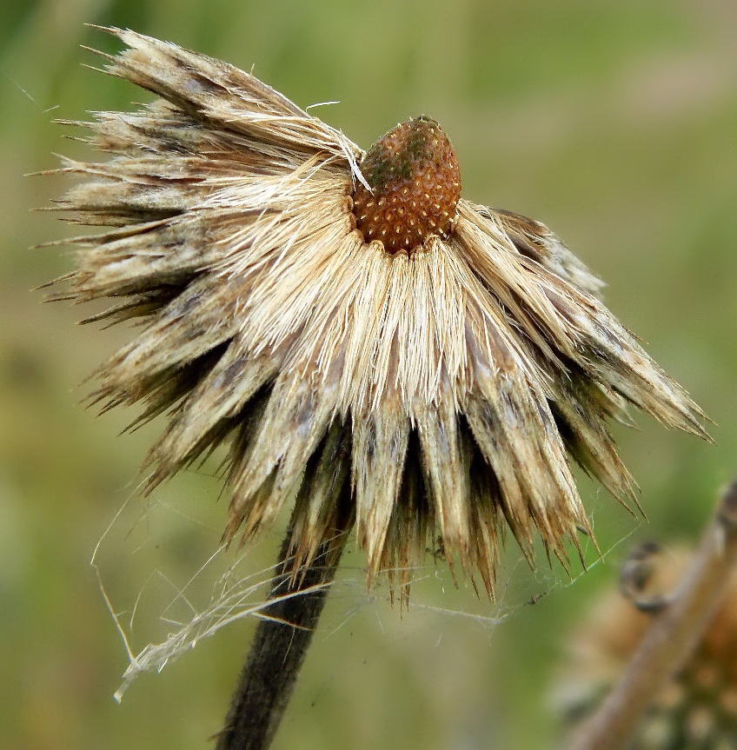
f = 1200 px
### Please compute the straight-line distance between the dried flower head @ column 345, row 324 and the textured seed core @ column 408, row 186. Reply in plain English.
approx 0.4 inches

### From the image, estimate how long the dried flower head @ column 345, row 324 really is. Reply in plain English.
close to 1.6 inches

